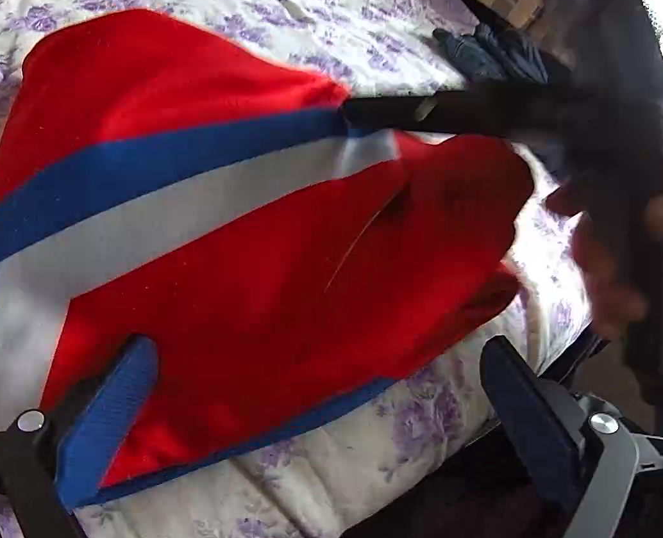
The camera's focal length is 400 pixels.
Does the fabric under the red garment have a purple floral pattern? Yes, it has purple flowers on a pale background.
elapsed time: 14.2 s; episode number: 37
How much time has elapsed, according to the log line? 14.2 seconds
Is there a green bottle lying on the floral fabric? No, there is no green bottle in view.
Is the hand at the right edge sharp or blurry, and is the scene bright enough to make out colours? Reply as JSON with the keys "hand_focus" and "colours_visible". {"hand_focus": "blurry", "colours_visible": true}
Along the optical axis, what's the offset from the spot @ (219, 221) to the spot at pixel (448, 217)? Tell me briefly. Close to 1.4 in.
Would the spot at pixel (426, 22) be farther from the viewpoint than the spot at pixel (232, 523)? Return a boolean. True
